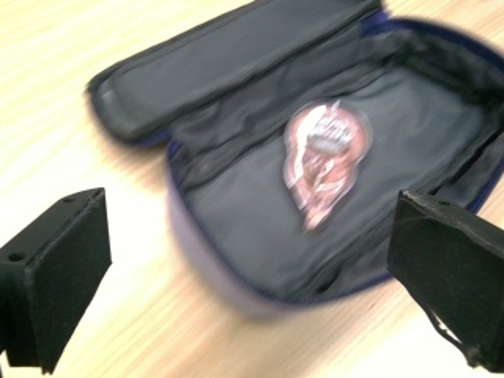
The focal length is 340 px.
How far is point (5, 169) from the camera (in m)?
0.241
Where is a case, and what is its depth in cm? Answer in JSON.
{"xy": [208, 93], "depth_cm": 21.2}
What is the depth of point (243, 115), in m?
0.227
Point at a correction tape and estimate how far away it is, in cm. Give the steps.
Pixel: (328, 129)
Endpoints: (286, 150), (355, 179)
Apparent size = sqrt((355 - 286)^2 + (179 - 150)^2) = 75 px
Real size ≈ 4.7 cm
Distance from the camera = focal length * real size / apparent size = 340 * 4.7 / 75 = 21.3 cm
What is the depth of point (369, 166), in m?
0.218
